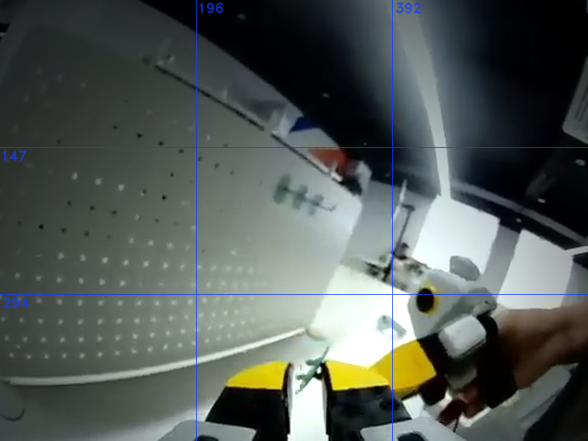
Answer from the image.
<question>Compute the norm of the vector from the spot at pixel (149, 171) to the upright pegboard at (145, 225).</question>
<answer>I'd say 5.7 cm.</answer>
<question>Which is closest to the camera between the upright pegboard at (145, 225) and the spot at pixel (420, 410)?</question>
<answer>Going with the upright pegboard at (145, 225).</answer>
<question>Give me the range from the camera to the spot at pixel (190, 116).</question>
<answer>The depth is 23.9 cm.</answer>
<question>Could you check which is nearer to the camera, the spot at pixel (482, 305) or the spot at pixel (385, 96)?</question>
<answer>The spot at pixel (482, 305) is in front.</answer>
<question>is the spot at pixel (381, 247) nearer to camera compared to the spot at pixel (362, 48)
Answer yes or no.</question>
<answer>no</answer>
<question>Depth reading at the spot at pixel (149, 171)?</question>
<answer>About 22.6 cm.</answer>
